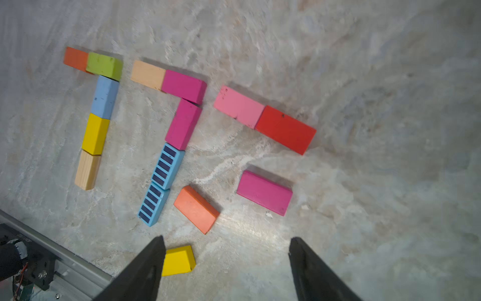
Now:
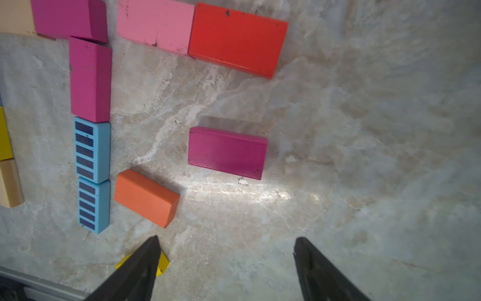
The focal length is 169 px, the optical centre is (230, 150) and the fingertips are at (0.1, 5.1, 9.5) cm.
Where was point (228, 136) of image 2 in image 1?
[268, 182]
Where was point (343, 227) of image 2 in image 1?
[335, 265]
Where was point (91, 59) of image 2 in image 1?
[191, 114]
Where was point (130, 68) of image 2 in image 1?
[210, 122]
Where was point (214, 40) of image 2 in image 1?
[272, 126]
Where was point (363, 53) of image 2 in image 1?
[358, 155]
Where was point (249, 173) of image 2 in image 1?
[276, 210]
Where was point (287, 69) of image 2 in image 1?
[312, 151]
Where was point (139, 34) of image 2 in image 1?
[227, 110]
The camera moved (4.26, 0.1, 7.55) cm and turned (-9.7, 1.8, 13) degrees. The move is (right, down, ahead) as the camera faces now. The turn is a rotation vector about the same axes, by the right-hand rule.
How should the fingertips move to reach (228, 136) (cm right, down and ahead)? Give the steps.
In image 1: (268, 182)
Lens distortion: small
Without the rotation = (268, 182) rotated by (9.7, -1.8, -13) degrees = (265, 145)
Parallax in x = 265 - 228 = 37 px
Pixels from centre = 265 - 230 = 35 px
Depth = (focal length * move right - pixels from centre * move ahead) / parallax = (169 * 4.26 - 35 * 7.55) / 37 = (719.94 - 264.25) / 37 = 455.69 / 37 = 12.3 cm
Right of the camera = (x - centre x) * depth / focal length = (228 - 230) * 12.3 / 169 = -0.1 cm
Down from the camera = (y - centre y) * depth / focal length = (136 - 150) * 12.3 / 169 = -1.0 cm
Offset = (right, down, depth) - fingertips = (-0.1, -1.0, 12.3) - (0.1, 5.1, 9.5) = (-0.2, -6.1, 2.8) cm
Would closing now pinch that exact spot? no
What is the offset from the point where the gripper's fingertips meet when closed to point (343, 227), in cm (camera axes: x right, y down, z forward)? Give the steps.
In image 1: (335, 265)
Lens distortion: small, but non-square pixels can throw off triangulation
Depth by eye: about 13.8 cm
Right of the camera: about 9.3 cm
Down from the camera: about 5.9 cm
Offset = (right, down, depth) - fingertips = (9.3, 5.9, 13.8) - (0.1, 5.1, 9.5) = (9.2, 0.8, 4.3) cm
Would closing now pinch that exact spot? no
